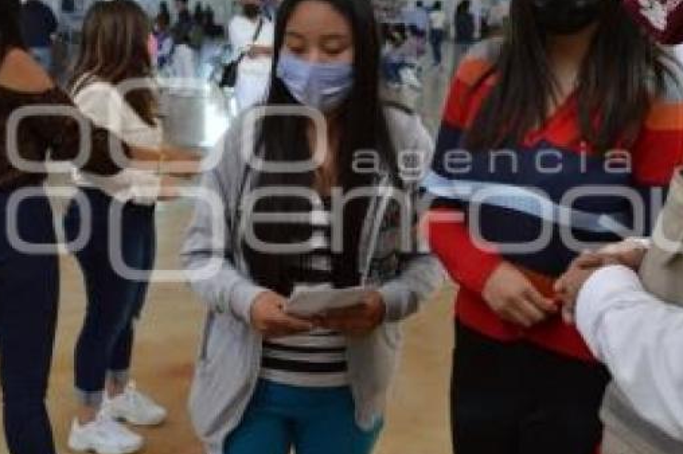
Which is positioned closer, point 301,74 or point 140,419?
point 301,74

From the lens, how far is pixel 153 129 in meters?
3.11

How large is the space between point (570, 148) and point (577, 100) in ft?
0.27

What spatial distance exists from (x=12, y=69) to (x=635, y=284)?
5.29ft

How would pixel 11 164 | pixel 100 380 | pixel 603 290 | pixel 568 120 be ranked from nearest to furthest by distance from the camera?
1. pixel 603 290
2. pixel 568 120
3. pixel 11 164
4. pixel 100 380

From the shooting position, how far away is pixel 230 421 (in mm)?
1692

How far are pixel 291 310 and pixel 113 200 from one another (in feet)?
4.94

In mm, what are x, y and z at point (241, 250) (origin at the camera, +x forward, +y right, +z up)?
(1775, -183, -42)

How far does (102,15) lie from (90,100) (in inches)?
12.5

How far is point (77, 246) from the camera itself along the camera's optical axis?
2.99m

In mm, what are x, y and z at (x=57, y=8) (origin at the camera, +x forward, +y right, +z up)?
(16257, -4786, 3685)

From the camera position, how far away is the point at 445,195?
1.64m

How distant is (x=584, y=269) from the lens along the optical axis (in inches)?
43.5

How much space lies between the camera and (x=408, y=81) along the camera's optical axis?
12539 millimetres

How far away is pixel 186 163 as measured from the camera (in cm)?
287

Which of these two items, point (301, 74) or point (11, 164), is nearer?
point (301, 74)

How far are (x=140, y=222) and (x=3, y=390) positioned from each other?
0.83 metres

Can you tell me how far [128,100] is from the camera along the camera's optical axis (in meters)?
3.04

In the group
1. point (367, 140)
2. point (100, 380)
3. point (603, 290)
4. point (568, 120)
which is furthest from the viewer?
point (100, 380)

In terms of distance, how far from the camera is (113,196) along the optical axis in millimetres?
2907

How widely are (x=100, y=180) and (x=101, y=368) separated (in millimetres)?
598

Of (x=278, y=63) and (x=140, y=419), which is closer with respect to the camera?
(x=278, y=63)

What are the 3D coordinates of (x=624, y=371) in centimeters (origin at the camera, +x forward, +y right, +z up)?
(90, 27, -14)
